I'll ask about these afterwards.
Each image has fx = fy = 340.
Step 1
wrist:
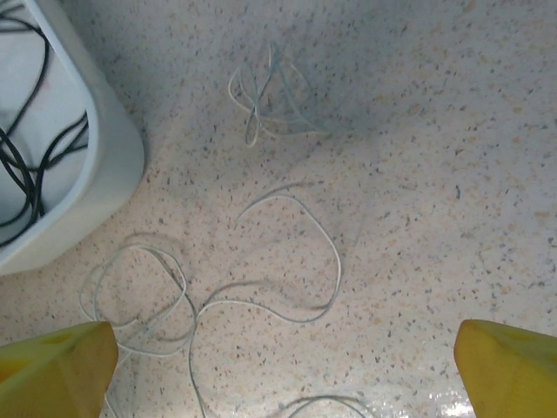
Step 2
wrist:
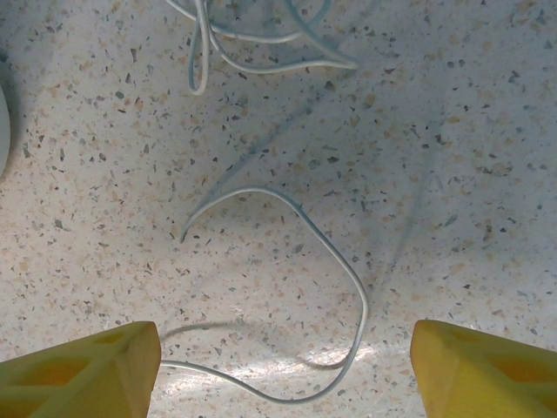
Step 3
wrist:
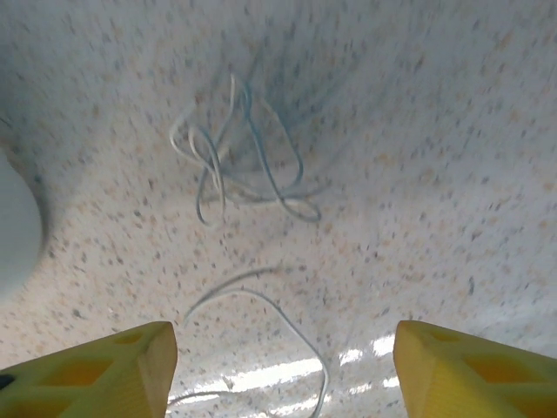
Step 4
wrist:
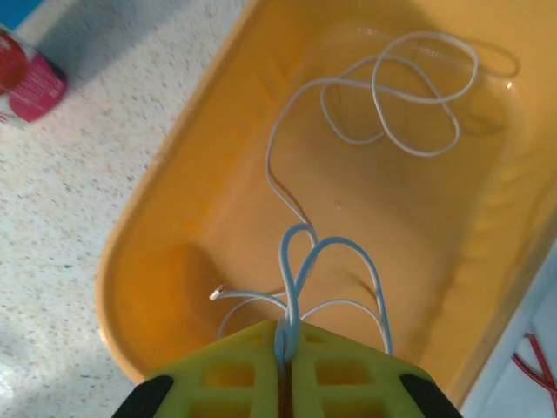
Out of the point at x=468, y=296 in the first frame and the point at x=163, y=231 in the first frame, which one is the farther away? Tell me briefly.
The point at x=163, y=231 in the first frame.
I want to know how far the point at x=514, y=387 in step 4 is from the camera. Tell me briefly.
Somewhere near 171 mm.
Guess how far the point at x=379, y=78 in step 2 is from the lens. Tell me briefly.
Depth: 111 mm.
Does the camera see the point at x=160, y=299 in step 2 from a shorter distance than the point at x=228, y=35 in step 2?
no
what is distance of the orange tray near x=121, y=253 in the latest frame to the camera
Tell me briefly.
Roughly 169 mm from the viewpoint.
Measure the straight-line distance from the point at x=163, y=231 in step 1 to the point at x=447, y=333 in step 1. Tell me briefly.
They're about 190 mm apart.
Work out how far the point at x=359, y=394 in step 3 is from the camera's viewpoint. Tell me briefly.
The depth is 165 mm.
